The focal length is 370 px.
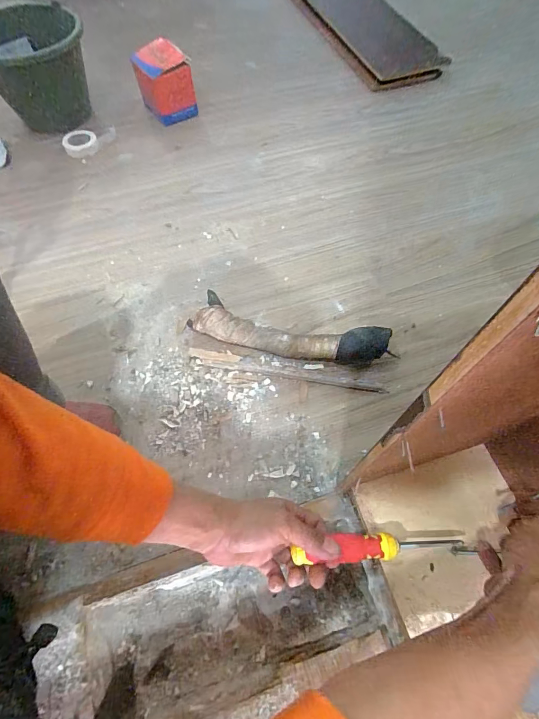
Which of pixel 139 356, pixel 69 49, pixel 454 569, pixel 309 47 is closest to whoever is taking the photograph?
pixel 454 569

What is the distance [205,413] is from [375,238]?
0.46m

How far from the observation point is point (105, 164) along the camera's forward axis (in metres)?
0.82

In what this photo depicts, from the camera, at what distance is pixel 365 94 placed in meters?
0.92

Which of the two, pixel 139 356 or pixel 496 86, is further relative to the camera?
pixel 496 86

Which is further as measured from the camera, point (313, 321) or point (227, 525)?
point (313, 321)

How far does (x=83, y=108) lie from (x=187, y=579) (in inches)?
37.28

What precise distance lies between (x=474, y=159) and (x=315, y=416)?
685 mm

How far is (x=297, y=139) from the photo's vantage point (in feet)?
2.79

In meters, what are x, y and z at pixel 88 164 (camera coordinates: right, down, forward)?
(-0.388, -0.419, 0.801)

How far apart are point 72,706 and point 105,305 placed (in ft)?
1.73

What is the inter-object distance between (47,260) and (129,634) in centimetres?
61.6

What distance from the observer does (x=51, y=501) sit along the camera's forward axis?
0.27 metres

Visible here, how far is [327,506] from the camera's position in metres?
0.48

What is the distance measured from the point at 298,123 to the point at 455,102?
1.282ft

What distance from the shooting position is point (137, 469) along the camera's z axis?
0.31m

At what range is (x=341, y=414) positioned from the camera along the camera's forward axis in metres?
0.55

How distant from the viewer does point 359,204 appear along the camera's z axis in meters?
0.75

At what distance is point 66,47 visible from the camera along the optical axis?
736 mm

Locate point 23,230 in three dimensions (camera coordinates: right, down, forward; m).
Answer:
(-0.474, -0.249, 0.719)

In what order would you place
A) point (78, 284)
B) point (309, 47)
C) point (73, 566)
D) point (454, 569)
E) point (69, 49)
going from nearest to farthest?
point (454, 569), point (73, 566), point (78, 284), point (69, 49), point (309, 47)

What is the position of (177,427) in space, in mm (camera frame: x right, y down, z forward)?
(-133, 99, 537)

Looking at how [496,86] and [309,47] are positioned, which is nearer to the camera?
[496,86]
